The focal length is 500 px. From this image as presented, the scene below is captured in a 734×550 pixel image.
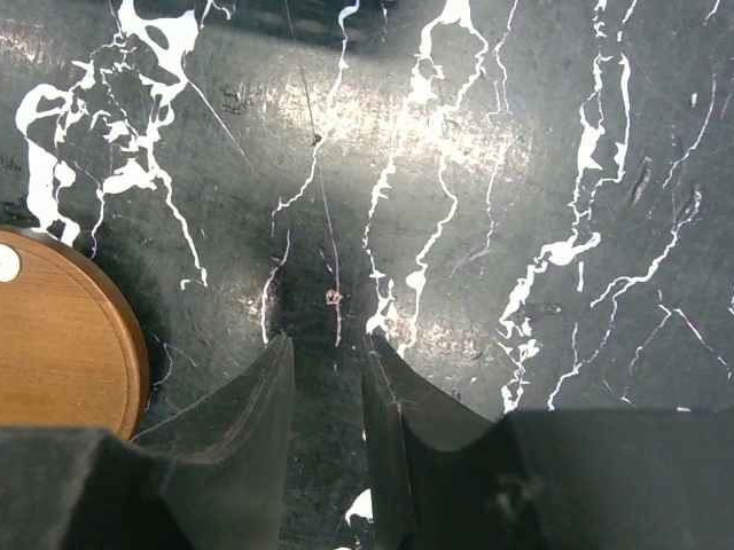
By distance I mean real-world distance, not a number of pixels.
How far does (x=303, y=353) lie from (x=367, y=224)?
0.184ft

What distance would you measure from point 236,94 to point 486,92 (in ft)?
0.293

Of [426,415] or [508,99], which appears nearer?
[426,415]

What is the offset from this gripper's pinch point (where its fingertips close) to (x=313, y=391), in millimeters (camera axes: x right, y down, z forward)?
(-9, 26, 48)

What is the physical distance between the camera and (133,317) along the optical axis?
0.164 m

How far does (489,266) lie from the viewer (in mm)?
193

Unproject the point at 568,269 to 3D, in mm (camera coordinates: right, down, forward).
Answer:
(77, -2, 196)

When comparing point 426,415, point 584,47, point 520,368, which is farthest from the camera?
point 520,368

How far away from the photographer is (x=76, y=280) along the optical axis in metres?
0.154

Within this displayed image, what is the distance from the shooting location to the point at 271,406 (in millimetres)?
95

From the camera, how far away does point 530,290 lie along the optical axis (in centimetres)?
19.6

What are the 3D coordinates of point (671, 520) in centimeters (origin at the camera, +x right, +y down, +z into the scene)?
(1.8, 1.5, 3.1)

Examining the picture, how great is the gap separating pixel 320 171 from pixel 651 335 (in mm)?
146

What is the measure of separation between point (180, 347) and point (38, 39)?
12.0 cm

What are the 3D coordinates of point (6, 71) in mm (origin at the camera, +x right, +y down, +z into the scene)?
(-127, -71, 165)

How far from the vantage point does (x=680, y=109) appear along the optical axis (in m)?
0.188

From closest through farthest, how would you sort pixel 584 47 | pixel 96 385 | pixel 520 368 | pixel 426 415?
pixel 426 415 < pixel 96 385 < pixel 584 47 < pixel 520 368

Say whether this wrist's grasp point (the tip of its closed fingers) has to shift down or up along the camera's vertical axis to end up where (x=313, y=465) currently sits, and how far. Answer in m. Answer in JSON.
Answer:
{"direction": "down", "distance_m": 0.058}

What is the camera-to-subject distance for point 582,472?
1.28 inches

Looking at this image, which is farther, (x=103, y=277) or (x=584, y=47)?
(x=584, y=47)

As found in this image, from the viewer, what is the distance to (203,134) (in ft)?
0.574

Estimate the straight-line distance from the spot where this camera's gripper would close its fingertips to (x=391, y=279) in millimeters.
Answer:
51

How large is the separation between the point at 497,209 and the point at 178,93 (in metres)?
0.123

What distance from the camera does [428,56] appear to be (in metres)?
0.177

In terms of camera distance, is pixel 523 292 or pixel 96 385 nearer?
pixel 96 385

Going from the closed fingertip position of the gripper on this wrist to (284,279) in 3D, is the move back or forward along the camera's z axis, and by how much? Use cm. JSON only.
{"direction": "forward", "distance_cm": 3.9}
